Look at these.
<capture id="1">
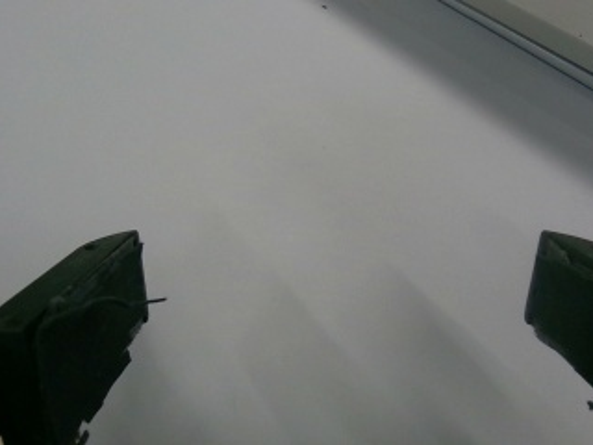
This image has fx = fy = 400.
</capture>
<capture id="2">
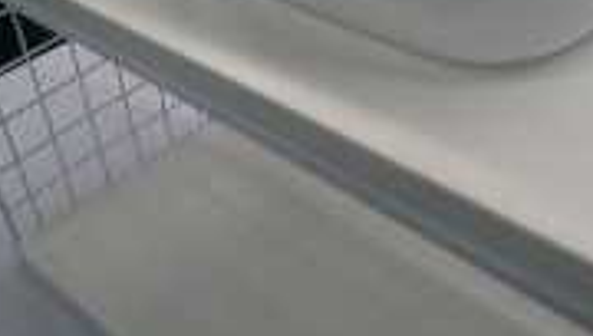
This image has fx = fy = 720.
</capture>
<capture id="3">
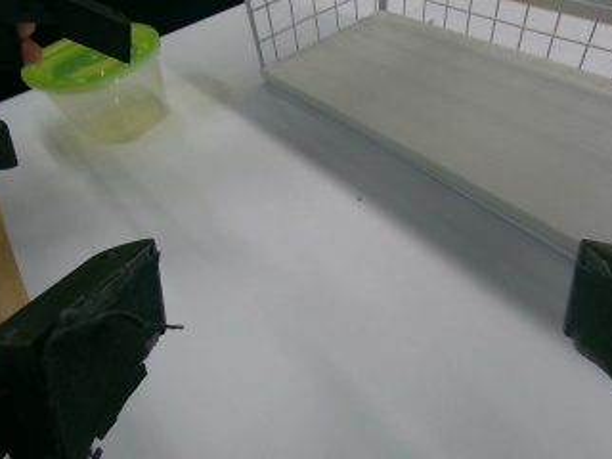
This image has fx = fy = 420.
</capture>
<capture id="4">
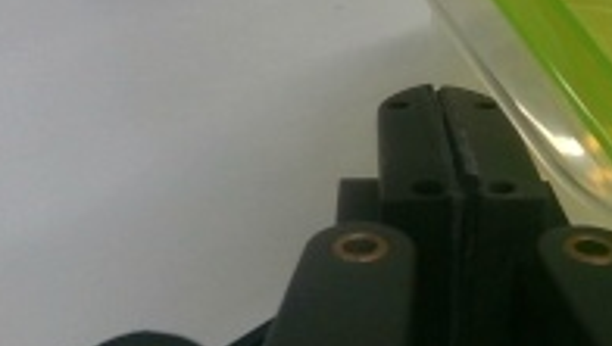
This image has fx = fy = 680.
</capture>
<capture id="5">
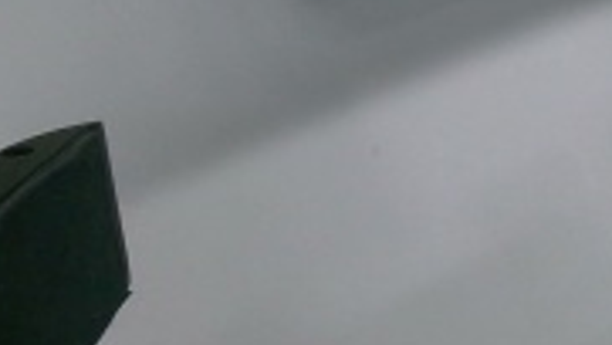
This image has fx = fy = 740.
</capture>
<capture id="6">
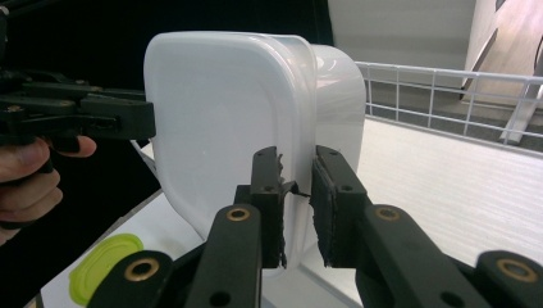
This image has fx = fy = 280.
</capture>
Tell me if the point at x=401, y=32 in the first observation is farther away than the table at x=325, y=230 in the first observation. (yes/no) yes
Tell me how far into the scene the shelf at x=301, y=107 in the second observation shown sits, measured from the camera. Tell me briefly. 15.4 centimeters from the camera.
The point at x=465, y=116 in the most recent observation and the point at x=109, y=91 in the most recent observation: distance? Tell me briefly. Just about 169.5 centimeters.
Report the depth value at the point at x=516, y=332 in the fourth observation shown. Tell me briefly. Somewhere near 8.2 centimeters.
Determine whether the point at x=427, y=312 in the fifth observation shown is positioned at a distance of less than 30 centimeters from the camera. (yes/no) yes
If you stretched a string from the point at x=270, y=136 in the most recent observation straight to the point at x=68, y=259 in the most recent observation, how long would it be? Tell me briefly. Just about 135.5 centimeters.
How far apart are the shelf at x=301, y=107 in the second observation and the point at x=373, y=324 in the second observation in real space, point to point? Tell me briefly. Around 20.9 centimeters.
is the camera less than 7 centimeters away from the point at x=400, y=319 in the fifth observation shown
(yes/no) no
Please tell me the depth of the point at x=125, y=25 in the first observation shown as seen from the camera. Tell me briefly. Maybe 20.5 centimeters.
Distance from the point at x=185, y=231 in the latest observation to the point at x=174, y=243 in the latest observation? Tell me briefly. About 2.5 centimeters.
